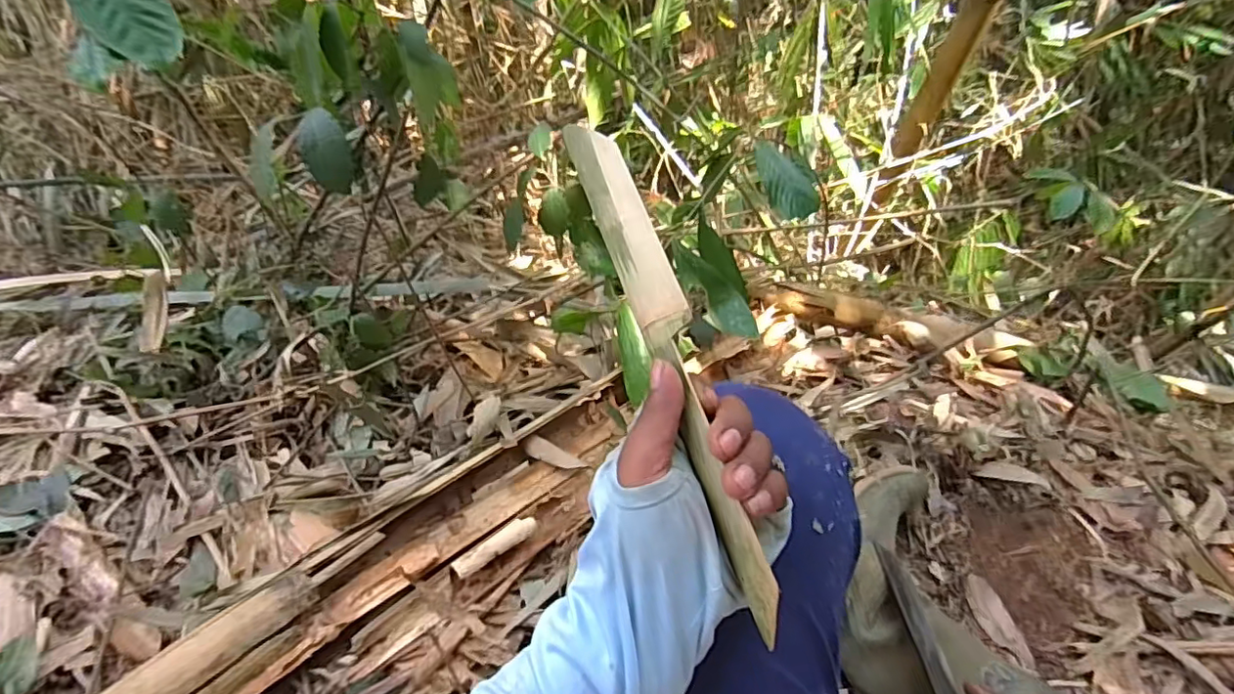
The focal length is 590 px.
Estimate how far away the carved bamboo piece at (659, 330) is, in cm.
31.7
